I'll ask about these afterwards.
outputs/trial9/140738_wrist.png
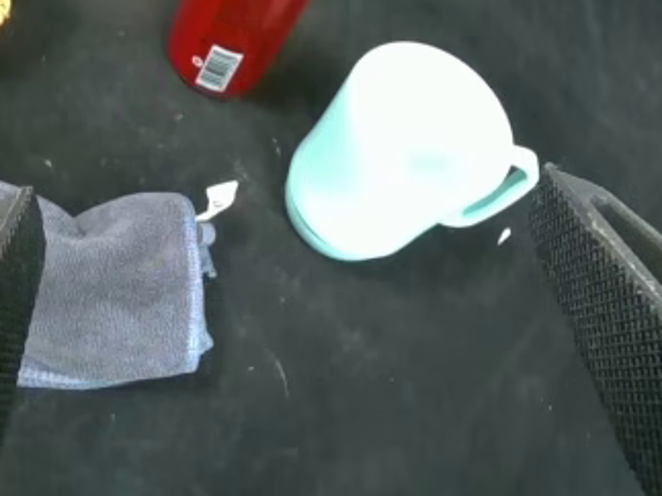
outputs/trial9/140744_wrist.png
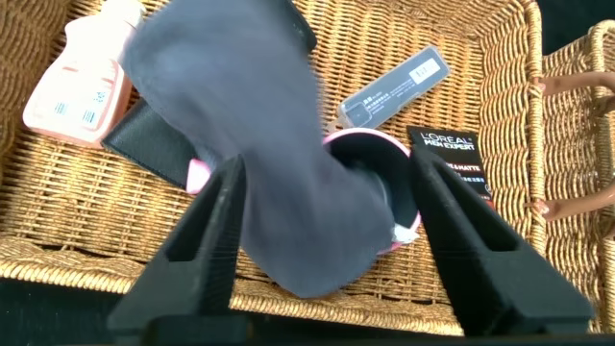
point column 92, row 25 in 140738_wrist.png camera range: 13.3 inches
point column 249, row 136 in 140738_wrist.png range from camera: 14.0 inches
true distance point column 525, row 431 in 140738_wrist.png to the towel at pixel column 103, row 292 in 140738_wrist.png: 9.2 inches
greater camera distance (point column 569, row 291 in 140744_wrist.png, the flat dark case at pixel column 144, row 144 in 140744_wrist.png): the flat dark case at pixel column 144, row 144 in 140744_wrist.png
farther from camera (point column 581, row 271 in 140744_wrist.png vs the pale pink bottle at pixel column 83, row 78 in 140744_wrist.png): point column 581, row 271 in 140744_wrist.png
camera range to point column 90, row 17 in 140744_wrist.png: 8.9 inches
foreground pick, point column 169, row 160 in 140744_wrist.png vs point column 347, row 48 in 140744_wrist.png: point column 169, row 160 in 140744_wrist.png
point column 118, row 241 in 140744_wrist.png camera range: 9.0 inches
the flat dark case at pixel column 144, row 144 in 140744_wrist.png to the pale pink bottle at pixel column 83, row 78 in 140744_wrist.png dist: 2.8 inches
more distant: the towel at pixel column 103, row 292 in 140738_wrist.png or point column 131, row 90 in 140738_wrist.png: point column 131, row 90 in 140738_wrist.png
